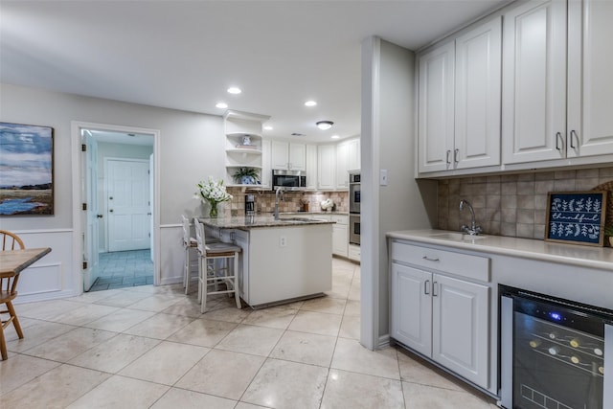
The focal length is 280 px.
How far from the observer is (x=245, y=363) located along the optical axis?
2.00 m

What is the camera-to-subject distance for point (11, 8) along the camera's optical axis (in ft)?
6.16

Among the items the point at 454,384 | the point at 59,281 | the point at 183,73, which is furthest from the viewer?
the point at 59,281

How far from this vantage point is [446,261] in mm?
1821

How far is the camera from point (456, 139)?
2.08 metres

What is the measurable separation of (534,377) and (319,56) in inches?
105

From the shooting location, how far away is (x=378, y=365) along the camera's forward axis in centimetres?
198

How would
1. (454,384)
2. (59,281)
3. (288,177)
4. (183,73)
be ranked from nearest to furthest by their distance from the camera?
(454,384) → (183,73) → (59,281) → (288,177)

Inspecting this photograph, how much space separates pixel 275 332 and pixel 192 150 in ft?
9.34

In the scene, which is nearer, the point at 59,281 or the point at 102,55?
the point at 102,55

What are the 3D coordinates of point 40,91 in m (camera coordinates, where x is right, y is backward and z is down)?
(-3.10, -3.26, -1.32)

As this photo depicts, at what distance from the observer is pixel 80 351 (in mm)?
2166

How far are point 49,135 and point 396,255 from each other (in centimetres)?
404

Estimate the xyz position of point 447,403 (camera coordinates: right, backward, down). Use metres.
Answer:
(0.81, -1.60, 1.14)

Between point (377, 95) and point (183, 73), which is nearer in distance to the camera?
point (377, 95)

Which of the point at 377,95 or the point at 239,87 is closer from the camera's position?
the point at 377,95

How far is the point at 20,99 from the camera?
3.17 meters

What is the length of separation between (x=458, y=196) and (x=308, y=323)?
69.9 inches

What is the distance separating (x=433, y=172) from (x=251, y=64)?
1.93 metres

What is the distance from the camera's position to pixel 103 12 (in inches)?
76.0

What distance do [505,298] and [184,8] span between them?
2.67 metres

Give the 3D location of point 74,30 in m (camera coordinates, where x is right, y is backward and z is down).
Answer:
(-1.77, -2.13, -1.33)

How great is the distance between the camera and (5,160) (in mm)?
3102
